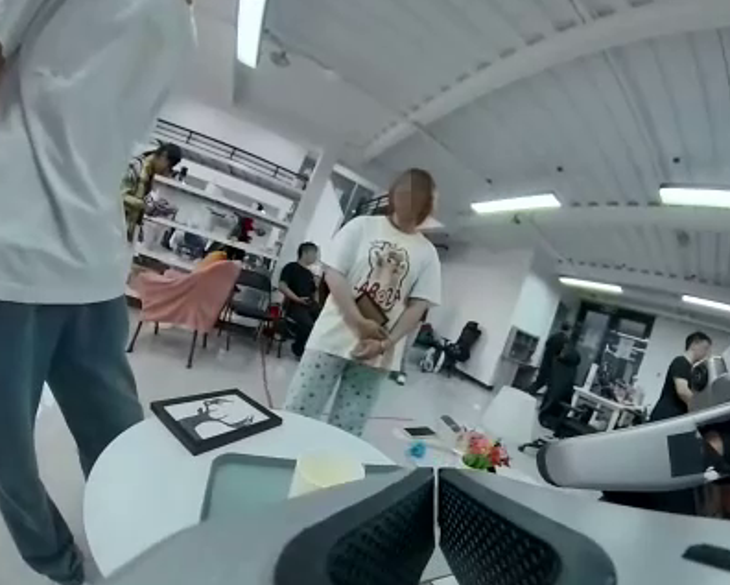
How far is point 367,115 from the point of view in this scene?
3086 mm

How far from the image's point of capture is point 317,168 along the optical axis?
3.81 meters

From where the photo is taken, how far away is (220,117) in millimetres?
3757

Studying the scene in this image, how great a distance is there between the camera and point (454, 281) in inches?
224.86

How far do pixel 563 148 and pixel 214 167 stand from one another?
154.77 inches

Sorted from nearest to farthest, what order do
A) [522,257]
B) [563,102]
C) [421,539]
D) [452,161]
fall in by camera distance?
[421,539]
[563,102]
[452,161]
[522,257]

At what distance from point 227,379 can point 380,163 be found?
350.7cm

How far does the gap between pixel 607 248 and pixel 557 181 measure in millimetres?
1727

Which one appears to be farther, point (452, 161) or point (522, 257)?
point (522, 257)

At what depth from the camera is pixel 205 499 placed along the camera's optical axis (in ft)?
0.92

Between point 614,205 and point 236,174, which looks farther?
point 236,174

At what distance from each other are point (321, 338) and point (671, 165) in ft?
9.83

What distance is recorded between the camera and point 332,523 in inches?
2.47

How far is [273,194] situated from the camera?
377.8 centimetres

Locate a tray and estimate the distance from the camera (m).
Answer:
(247, 488), 0.333 m

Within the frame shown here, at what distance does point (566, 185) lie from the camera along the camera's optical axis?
8.481ft

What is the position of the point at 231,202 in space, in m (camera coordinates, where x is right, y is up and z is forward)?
(-1.603, 1.084, 3.304)

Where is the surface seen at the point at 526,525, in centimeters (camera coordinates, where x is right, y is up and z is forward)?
(3.8, -5.9, 4.8)

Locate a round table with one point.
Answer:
(135, 495)
